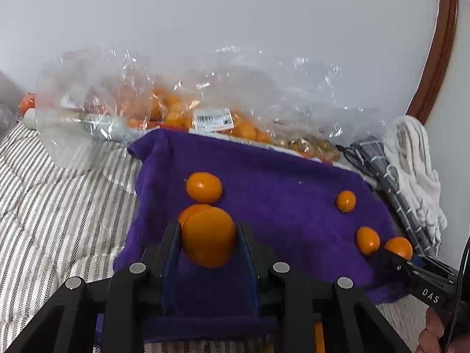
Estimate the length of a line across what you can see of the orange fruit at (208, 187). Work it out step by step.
Physical size ≈ 3.6 cm
Edge pixels: (185, 186), (222, 188)
Apparent size = sqrt((222 - 185)^2 + (188 - 186)^2) = 37 px
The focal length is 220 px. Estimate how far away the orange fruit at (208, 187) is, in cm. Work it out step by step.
Distance = focal length * physical size / apparent size = 220 * 3.6 / 37 = 21.4 cm
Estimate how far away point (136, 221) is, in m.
0.152
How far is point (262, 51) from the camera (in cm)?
32.1
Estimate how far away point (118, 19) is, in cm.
27.9
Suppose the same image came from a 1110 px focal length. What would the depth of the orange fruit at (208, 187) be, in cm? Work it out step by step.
Distance = focal length * physical size / apparent size = 1110 * 3.6 / 37 = 108.0 cm
